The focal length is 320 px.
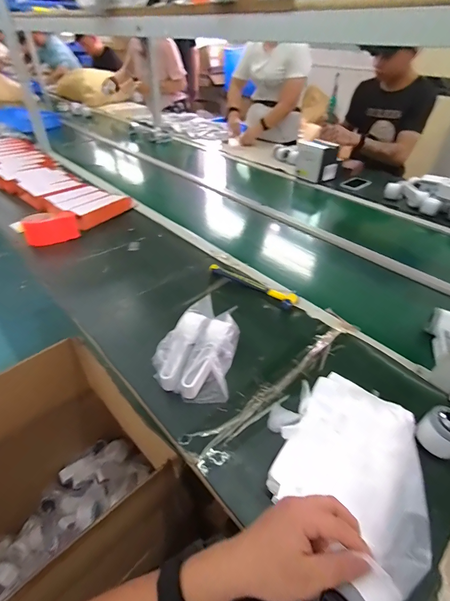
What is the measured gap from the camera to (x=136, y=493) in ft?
1.79

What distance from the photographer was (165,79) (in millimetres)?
2220

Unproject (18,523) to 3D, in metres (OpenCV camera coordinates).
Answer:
(-0.614, 0.665, 0.952)

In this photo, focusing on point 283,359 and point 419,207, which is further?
point 419,207

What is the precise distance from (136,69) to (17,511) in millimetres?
2702

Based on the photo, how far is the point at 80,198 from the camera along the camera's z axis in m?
1.08

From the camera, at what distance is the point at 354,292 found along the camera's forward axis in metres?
1.97

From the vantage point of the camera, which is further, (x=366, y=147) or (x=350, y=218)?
(x=350, y=218)

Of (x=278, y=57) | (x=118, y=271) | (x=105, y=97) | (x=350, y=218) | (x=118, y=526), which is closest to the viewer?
(x=118, y=526)

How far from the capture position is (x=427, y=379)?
59.3 centimetres

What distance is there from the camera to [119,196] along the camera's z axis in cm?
107.9

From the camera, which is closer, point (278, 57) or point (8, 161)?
point (8, 161)

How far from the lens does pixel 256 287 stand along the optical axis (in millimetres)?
787

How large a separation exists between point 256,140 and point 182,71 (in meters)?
0.93

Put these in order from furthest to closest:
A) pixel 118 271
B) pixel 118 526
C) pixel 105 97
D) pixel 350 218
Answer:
pixel 105 97
pixel 350 218
pixel 118 271
pixel 118 526

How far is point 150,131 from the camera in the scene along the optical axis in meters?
1.87

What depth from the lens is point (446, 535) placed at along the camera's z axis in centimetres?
41.5

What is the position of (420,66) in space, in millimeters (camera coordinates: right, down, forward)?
(1238, -1477, 2017)

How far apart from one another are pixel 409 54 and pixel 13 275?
2.37 metres

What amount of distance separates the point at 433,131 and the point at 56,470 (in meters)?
2.85

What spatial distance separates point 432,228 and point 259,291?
787 millimetres

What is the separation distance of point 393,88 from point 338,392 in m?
1.54

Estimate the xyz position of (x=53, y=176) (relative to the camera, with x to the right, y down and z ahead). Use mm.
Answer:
(-673, -485, 1254)
